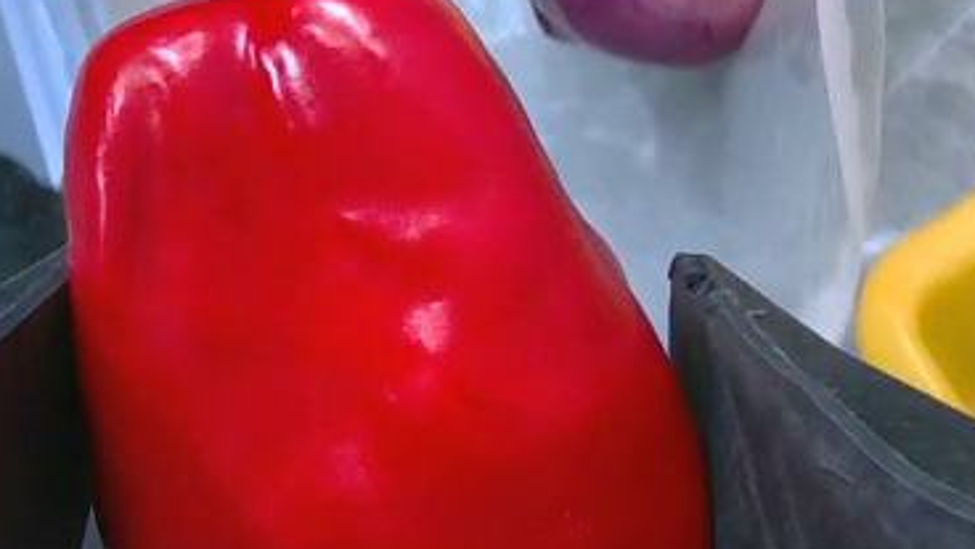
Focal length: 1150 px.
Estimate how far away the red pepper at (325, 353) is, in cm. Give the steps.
Real size ≈ 6.0 cm
Endpoints: (85, 385), (642, 313)
Size in pixels = √((642 - 85)² + (385 - 313)²) = 562 px
Distance from the camera = focal length · real size / size in pixels = 1150 · 6.0 / 562 = 12.3 cm
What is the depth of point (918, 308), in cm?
22.2
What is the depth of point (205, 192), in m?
0.12
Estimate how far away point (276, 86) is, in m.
0.12
